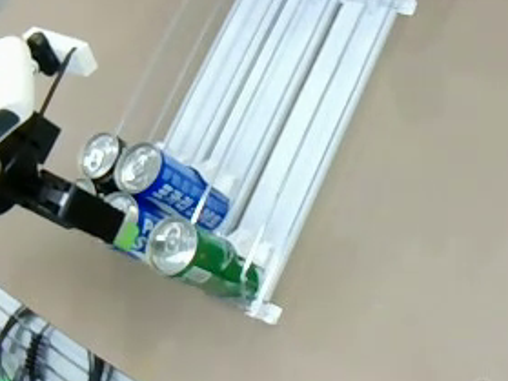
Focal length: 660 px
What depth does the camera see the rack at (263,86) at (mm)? ~744 millimetres
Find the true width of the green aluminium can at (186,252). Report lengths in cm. ~4.6 centimetres
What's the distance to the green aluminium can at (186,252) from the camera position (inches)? ~21.5 inches
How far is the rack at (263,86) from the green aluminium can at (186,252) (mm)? ~265 millimetres
